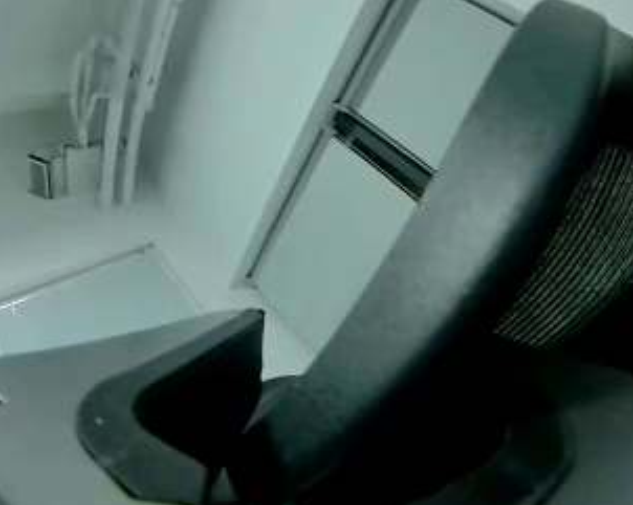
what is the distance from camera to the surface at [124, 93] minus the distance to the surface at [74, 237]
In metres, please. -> -0.38 m
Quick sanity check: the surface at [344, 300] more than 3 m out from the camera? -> no
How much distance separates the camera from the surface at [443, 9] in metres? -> 0.94 m
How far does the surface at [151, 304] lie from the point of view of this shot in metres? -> 1.91 m
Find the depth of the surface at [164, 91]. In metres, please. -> 1.89 m
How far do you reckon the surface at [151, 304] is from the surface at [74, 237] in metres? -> 0.72 m
